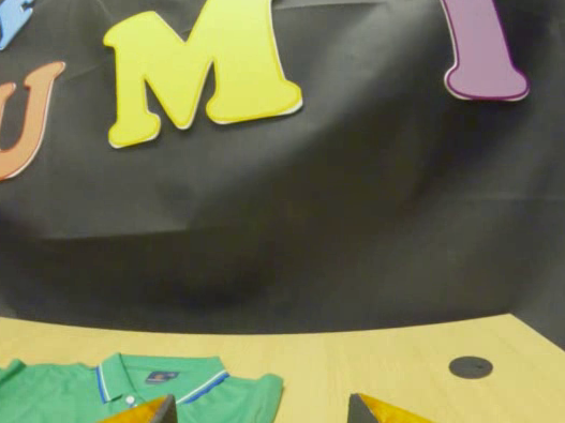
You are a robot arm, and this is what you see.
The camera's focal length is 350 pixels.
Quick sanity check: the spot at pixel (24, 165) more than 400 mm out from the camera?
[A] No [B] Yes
B

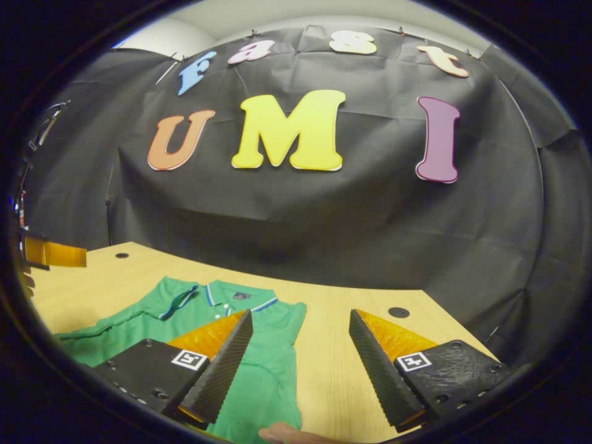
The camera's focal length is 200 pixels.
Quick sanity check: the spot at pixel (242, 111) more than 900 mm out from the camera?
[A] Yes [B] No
B

